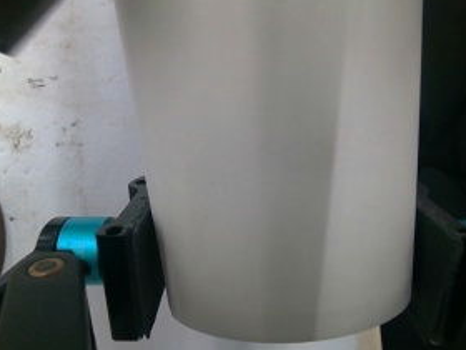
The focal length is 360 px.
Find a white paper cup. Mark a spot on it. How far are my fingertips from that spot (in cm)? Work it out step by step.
Where the fingertips would meet: at (272, 218), depth ~ 11.4 cm
White paper cup: at (280, 162), depth ~ 6.6 cm
Forward = object depth - fingertip depth = 6.6 - 11.4 = -4.8 cm
Right of the fingertips ~ -0.3 cm
Down from the fingertips ~ -1.3 cm
Total distance = sqrt(forward**2 + right**2 + down**2) = sqrt((-4.8)**2 + (-0.3)**2 + (-1.3)**2) = 5.0 cm
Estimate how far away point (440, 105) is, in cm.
32.5
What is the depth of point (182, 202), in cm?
7.2
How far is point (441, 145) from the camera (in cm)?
32.9
